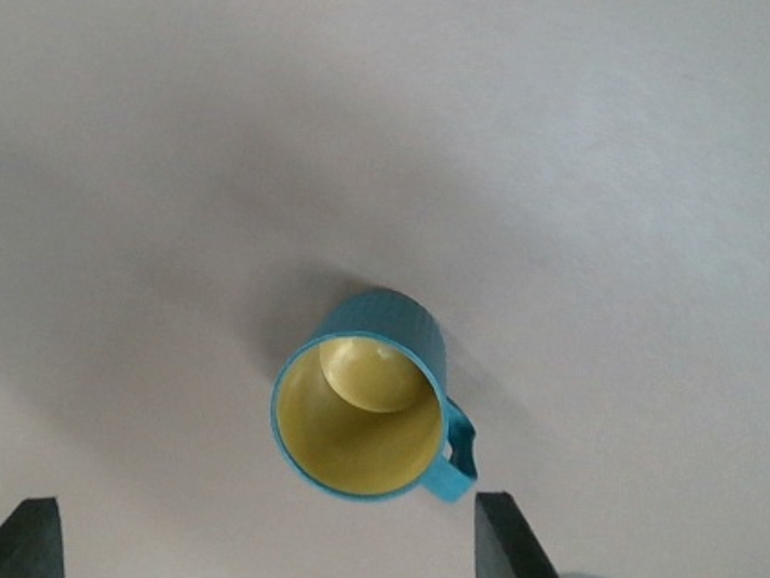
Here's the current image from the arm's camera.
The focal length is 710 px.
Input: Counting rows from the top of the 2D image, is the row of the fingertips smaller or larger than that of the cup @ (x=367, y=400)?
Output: Larger.
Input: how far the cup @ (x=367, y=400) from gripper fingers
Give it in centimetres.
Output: About 25 cm.
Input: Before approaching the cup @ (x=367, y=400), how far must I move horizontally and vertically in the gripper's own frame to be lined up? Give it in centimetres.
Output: 4 cm to the right; 6 cm down.
